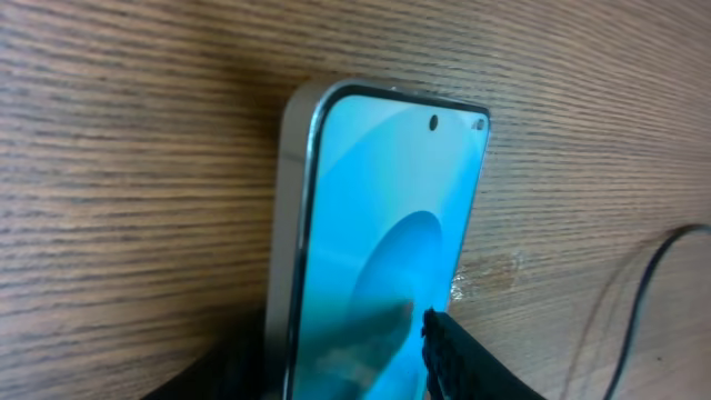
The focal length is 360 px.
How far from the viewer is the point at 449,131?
86 mm

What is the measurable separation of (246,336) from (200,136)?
0.043 metres

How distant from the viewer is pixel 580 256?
0.545ft

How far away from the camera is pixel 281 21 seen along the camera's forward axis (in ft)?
0.252

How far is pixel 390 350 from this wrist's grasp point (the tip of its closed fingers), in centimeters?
1.2

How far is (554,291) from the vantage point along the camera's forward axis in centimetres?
16.5

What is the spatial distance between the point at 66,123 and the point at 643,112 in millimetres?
201

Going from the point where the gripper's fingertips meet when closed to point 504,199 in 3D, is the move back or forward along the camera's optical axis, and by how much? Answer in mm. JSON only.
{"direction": "forward", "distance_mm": 33}

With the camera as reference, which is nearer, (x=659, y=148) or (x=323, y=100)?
(x=323, y=100)

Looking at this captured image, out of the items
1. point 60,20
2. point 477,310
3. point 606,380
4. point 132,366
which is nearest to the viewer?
point 60,20

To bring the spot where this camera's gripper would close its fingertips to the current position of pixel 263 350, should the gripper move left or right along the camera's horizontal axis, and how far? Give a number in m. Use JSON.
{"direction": "left", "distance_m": 0.020}

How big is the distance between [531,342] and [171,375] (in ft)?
0.505

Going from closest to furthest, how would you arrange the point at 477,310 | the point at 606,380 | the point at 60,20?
the point at 60,20 < the point at 477,310 < the point at 606,380

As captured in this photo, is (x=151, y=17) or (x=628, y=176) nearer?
(x=151, y=17)

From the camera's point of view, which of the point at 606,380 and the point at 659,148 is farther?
the point at 606,380

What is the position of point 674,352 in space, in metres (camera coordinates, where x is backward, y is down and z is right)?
(-0.282, 0.119, 0.251)

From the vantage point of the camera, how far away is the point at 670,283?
231 millimetres

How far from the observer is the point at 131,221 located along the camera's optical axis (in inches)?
2.95

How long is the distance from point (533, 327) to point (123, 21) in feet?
0.604

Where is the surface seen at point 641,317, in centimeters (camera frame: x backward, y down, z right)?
(-22.7, 7.4, 18.1)

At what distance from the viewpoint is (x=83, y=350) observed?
0.257 ft

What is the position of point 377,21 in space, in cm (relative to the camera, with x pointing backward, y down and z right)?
(-8.7, -4.4, 0.5)

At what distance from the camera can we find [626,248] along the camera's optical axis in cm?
18.6

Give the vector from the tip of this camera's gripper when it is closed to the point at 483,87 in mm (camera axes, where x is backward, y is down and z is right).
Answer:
(-14, -68, 39)

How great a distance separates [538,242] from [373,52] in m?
0.105

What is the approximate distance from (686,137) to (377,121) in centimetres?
19.6

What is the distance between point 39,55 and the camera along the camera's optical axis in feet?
0.199
